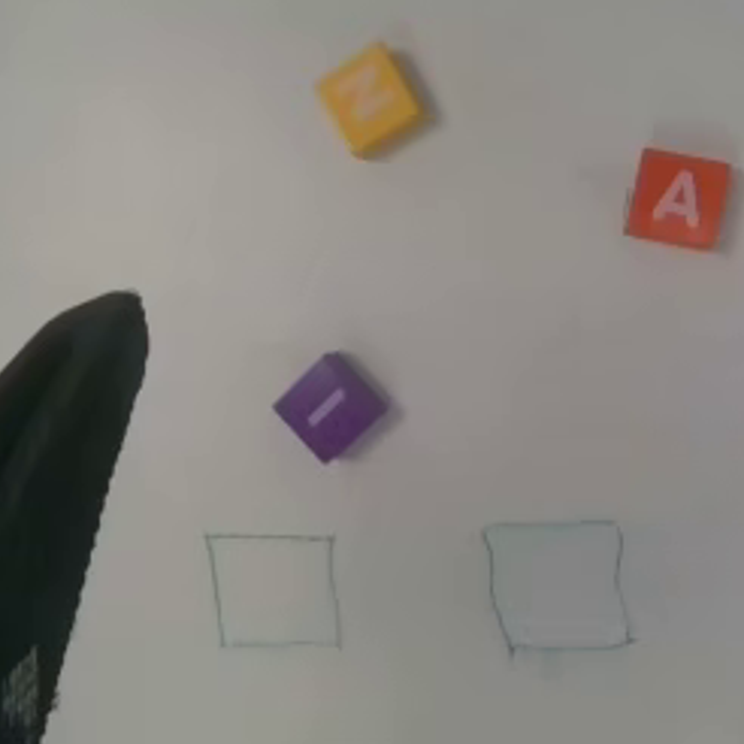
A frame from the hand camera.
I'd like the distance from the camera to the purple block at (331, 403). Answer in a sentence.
From the viewpoint of this photo, the purple block at (331, 403) is 14.2 inches away.
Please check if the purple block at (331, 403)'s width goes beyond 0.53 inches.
yes
